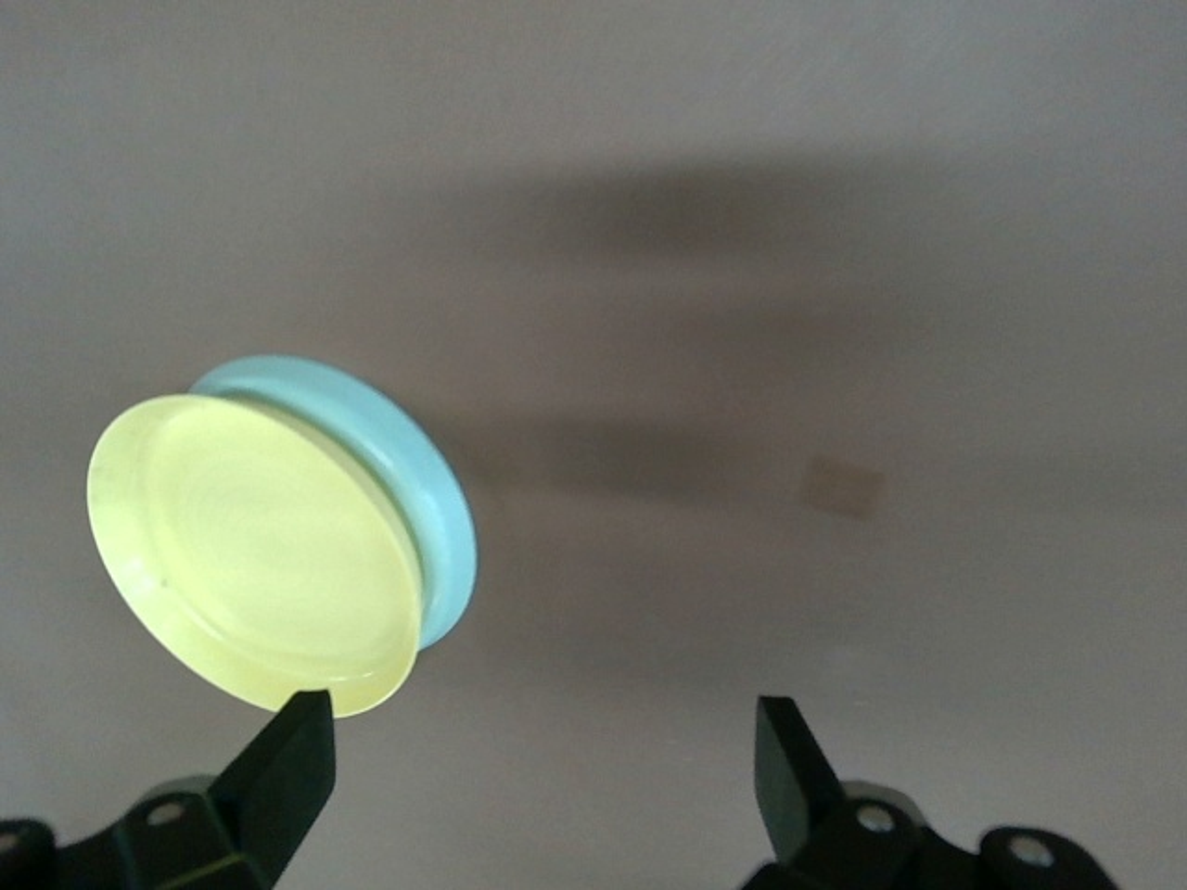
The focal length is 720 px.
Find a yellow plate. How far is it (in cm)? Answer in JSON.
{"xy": [249, 538], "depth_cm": 35.1}
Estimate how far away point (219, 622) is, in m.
0.376
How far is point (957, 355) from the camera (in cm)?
26.1
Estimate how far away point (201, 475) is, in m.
0.342
